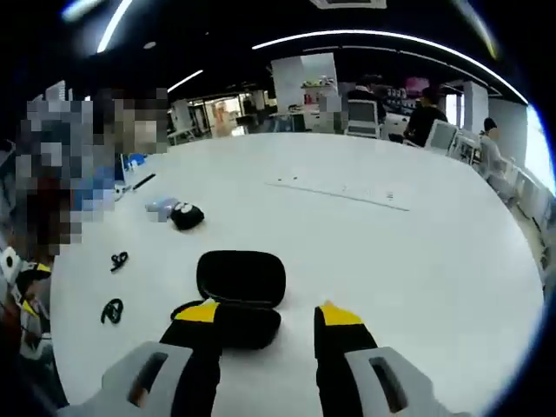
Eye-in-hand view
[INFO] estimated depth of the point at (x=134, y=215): 14.8 inches.
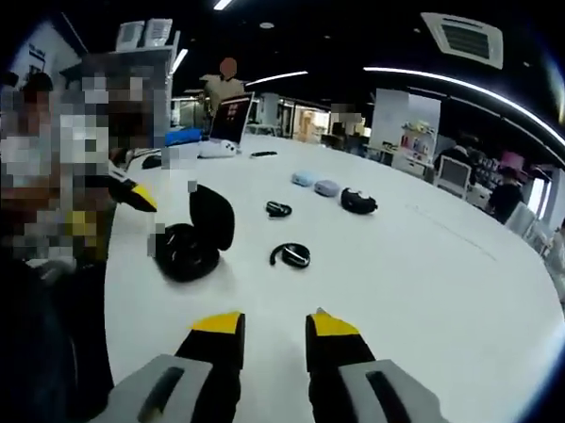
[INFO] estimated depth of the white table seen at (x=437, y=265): 8.6 inches.
